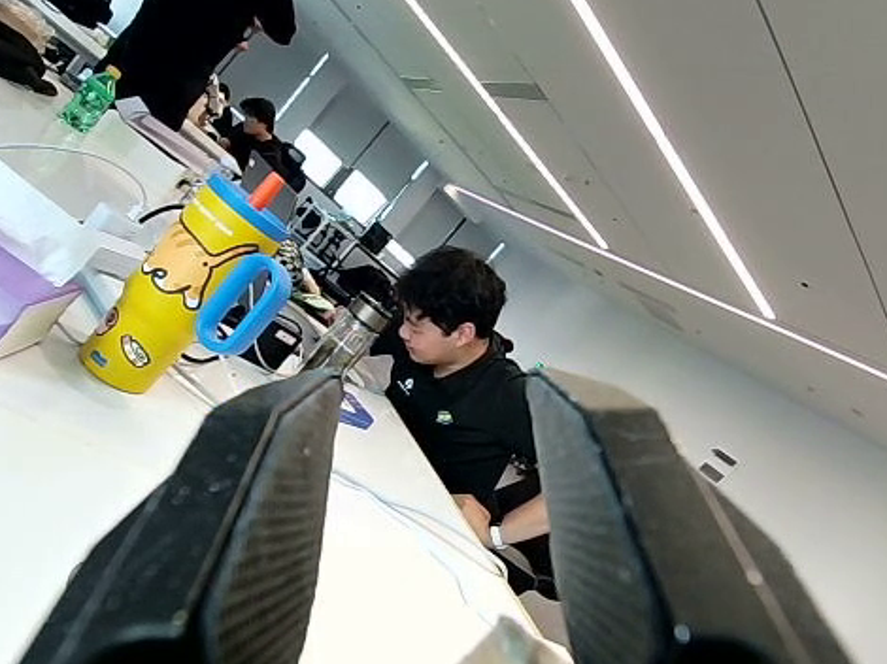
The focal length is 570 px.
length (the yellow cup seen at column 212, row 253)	180 mm
